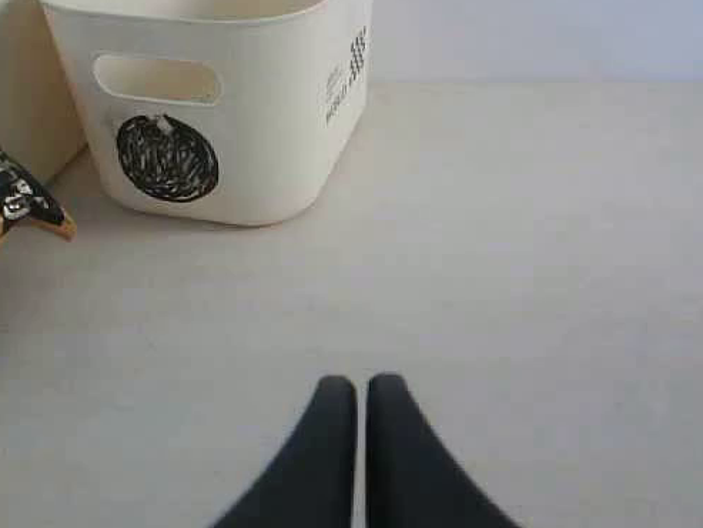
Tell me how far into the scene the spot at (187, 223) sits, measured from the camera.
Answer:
About 47.6 centimetres
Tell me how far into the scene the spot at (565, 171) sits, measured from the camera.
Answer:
About 52.4 centimetres
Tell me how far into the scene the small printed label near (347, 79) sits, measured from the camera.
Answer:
About 50.4 centimetres
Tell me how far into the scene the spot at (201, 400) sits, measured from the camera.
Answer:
About 35.4 centimetres
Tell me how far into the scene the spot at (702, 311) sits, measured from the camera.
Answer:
About 39.8 centimetres
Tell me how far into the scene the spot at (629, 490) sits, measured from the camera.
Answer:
About 30.9 centimetres
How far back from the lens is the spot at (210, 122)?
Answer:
About 41.4 centimetres
